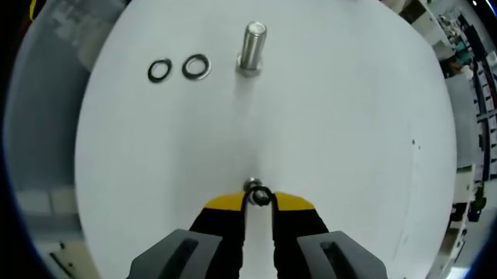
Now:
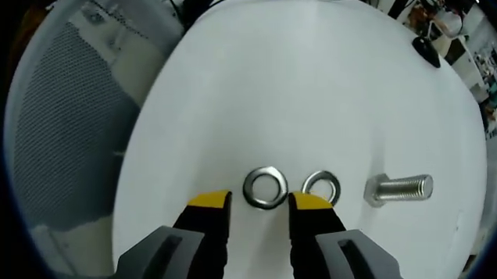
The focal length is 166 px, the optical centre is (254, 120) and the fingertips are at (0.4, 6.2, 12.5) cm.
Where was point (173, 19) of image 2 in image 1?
[122, 3]
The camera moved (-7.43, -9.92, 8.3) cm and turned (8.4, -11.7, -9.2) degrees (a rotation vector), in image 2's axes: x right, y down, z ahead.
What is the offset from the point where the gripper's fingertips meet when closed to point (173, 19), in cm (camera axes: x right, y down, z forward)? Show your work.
Match in image 1: (122, 3)
Lens distortion: too large to triangulate
Depth by eye: about 17.8 cm
Right of the camera: about -11.1 cm
Down from the camera: about -14.0 cm
From the fingertips = (right, down, depth) - fingertips = (-11.1, -14.0, 17.8) - (0.4, 6.2, 12.5) = (-11.5, -20.2, 5.3) cm
Between the fingers? no
